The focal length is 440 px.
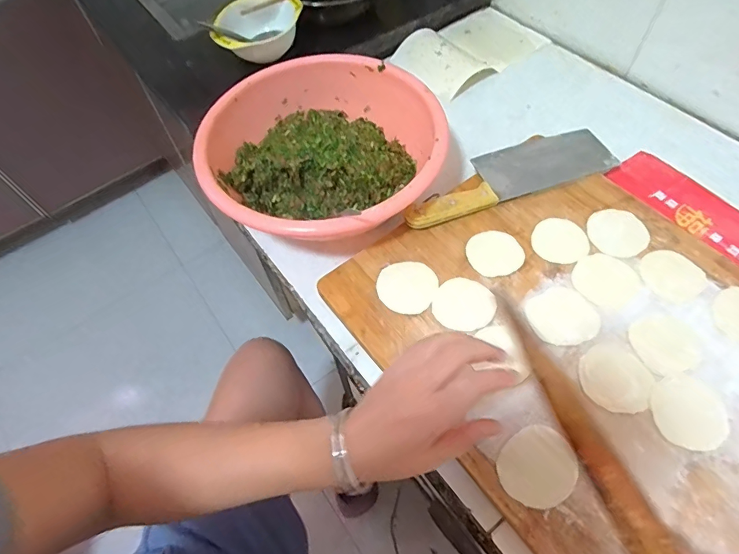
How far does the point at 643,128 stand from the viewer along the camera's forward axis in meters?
0.609

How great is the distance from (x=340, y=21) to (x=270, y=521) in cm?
73.3

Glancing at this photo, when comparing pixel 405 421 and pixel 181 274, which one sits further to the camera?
pixel 181 274

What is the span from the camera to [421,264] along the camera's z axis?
501 millimetres

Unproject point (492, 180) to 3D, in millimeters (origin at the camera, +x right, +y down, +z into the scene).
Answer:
(150, -119, 540)

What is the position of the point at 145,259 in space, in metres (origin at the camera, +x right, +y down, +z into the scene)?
(-0.739, -0.056, 1.459)

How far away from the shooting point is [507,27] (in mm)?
762

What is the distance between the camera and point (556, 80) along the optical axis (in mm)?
676

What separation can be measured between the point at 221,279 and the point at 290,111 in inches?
35.50

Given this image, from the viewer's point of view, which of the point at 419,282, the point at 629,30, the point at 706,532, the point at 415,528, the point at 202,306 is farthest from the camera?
the point at 202,306

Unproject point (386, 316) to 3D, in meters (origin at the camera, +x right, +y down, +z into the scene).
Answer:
(0.018, 0.041, 0.470)

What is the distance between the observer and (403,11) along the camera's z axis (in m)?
0.781

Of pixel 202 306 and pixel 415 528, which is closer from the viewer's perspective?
pixel 415 528

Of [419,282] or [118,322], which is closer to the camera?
[419,282]

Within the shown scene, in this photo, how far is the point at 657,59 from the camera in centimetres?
63.5

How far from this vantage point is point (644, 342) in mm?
435

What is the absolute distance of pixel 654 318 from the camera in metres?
0.447

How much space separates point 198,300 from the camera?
1432 mm

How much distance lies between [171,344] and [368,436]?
1.280 meters

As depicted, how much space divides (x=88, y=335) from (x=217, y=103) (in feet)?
3.964

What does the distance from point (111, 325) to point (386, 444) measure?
1.403 meters

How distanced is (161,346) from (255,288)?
370 millimetres

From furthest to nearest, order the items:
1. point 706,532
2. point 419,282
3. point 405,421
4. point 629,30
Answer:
1. point 629,30
2. point 419,282
3. point 706,532
4. point 405,421
